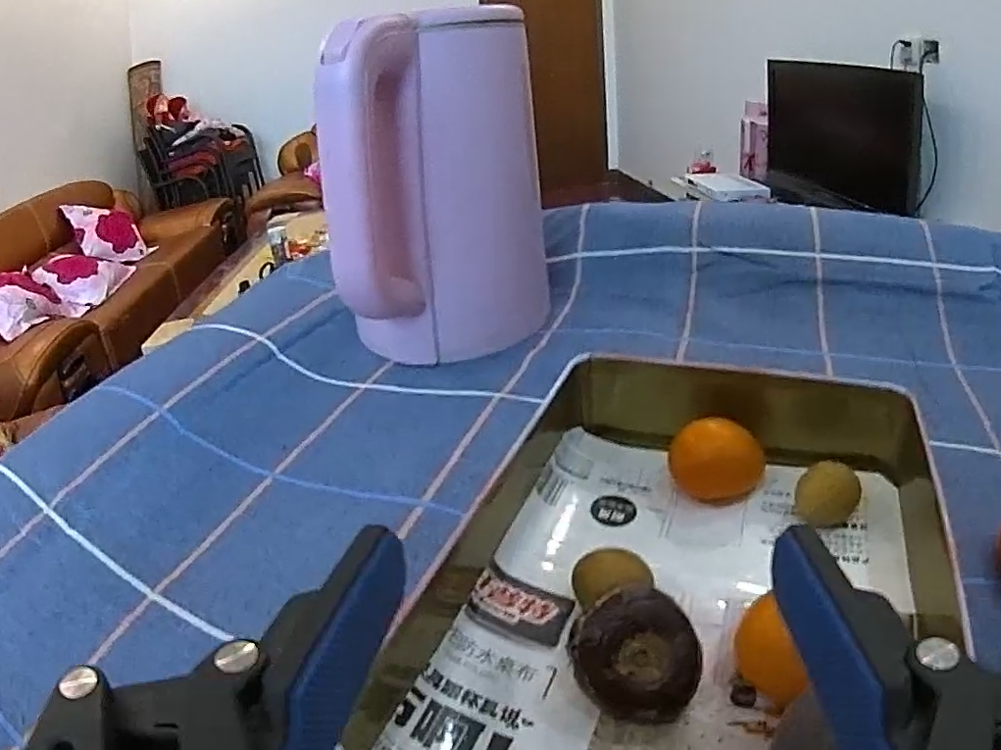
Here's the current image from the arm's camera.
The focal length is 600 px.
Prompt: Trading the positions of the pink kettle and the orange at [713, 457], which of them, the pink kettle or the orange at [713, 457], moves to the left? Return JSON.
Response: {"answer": "the orange"}

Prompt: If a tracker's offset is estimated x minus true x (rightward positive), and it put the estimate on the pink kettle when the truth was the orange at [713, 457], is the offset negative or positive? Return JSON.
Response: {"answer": "negative"}

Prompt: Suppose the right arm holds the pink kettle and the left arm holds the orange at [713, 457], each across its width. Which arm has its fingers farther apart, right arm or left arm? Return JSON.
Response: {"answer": "right arm"}

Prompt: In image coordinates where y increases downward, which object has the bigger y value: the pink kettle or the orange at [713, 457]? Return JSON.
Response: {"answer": "the orange"}

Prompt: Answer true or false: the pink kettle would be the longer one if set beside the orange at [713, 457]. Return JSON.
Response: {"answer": "true"}

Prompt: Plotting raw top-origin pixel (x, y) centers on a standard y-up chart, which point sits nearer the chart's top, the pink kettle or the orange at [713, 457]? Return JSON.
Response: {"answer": "the orange"}

